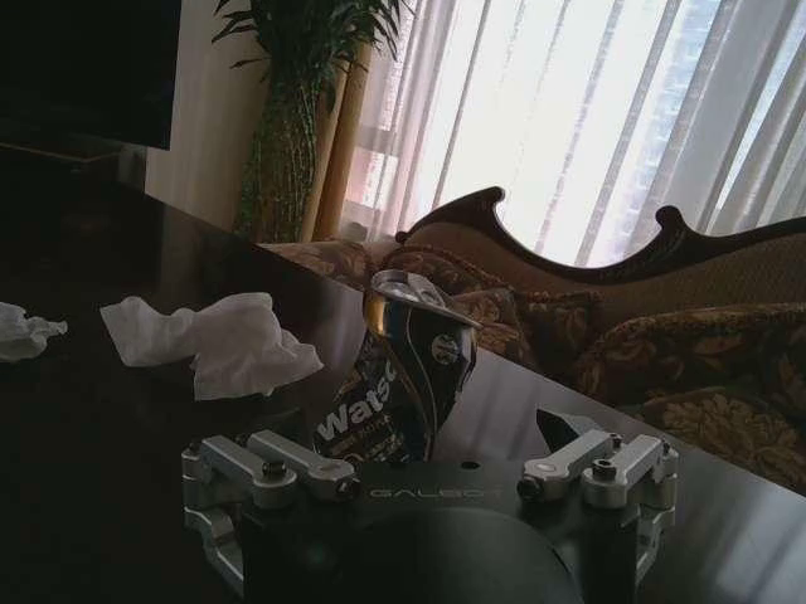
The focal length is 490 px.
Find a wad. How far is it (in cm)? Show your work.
Pixel: (215, 344)
Opposite edges: (210, 305), (214, 399)
Span in the image = sqrt((214 - 210)^2 + (399 - 305)^2) = 94 px
Actual span: about 5.3 cm
Distance = focal length * actual span / span in the image = 490 * 5.3 / 94 = 27.6 cm
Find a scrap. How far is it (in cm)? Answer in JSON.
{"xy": [25, 332], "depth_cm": 25.6}
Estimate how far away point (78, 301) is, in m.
0.349
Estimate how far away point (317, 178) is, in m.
2.552
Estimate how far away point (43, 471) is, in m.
0.194
